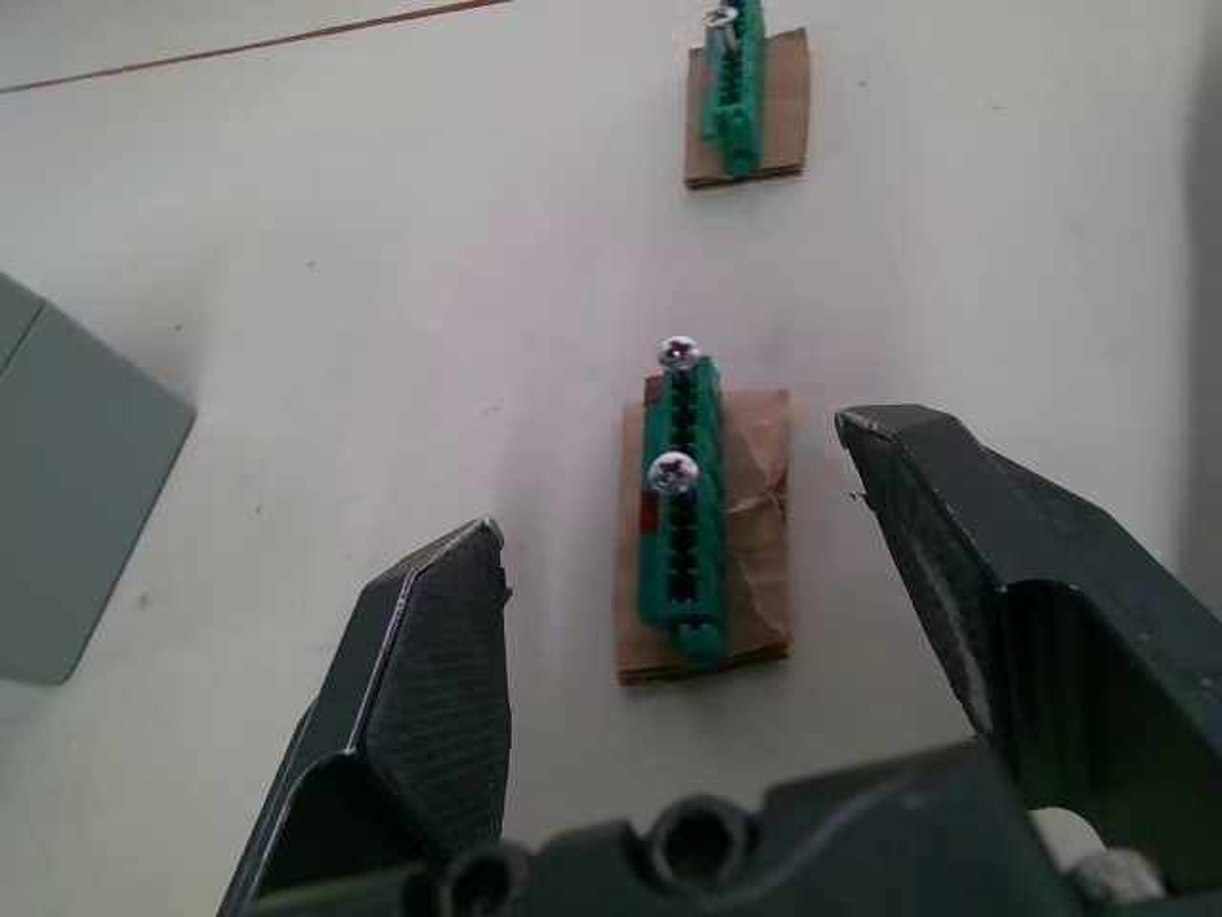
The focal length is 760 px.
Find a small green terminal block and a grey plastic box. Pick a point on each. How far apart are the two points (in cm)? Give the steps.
Small green terminal block: at (680, 593), depth ≈ 10.1 cm
Grey plastic box: at (90, 430), depth ≈ 15.1 cm
Gap across the image ≈ 11.8 cm
Depth gap = 15.1 - 10.1 = 5.0 cm
Straight-line distance = √(gap across the image² + depth gap²) = √(11.8² + 5.0²) = 12.8 cm
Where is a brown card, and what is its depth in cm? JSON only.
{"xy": [787, 94], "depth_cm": 15.6}
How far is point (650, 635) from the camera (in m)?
0.11
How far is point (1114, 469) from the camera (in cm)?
10.8
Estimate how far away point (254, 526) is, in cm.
15.2
